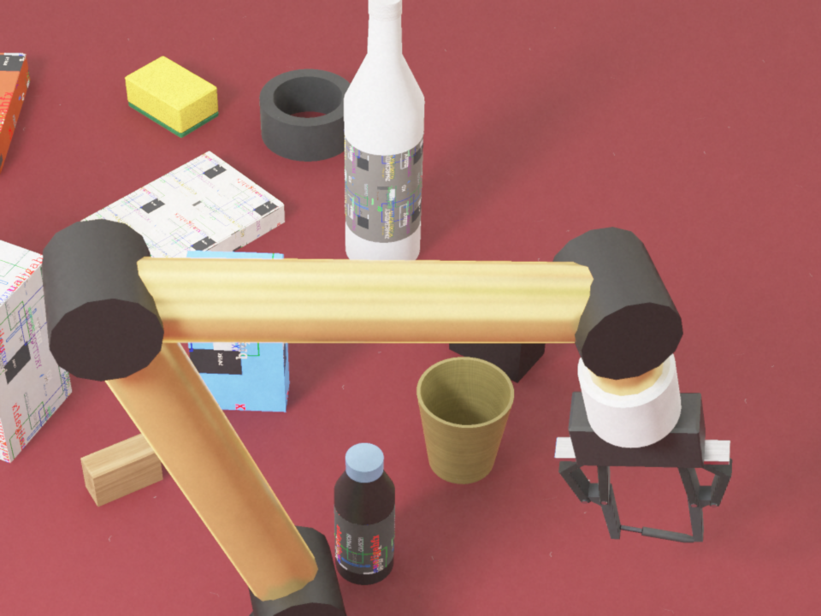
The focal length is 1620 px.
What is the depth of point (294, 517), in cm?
140.6
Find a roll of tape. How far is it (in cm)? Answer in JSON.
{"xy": [304, 98], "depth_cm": 181.6}
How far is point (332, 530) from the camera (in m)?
1.40
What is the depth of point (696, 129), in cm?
181.9
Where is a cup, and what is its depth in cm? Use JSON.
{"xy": [463, 404], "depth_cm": 145.4}
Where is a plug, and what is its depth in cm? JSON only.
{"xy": [659, 534], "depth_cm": 128.9}
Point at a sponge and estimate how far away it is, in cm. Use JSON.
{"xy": [172, 97], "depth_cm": 177.7}
